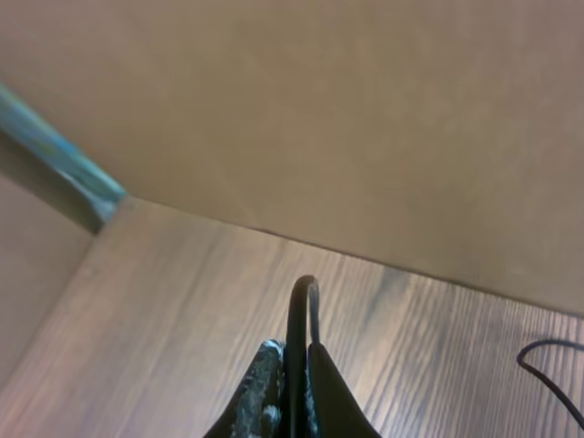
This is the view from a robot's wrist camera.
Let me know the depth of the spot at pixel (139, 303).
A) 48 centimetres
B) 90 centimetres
A
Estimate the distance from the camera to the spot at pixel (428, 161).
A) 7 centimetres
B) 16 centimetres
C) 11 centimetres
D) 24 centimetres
D
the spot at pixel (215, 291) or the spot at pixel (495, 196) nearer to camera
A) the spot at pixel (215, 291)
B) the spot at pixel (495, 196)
B
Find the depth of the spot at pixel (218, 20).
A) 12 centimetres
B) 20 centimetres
B
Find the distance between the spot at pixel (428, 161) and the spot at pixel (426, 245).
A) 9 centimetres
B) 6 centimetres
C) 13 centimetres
C
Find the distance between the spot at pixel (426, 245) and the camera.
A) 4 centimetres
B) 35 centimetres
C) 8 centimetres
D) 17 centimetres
B
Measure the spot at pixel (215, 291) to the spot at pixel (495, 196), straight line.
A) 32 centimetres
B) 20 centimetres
A
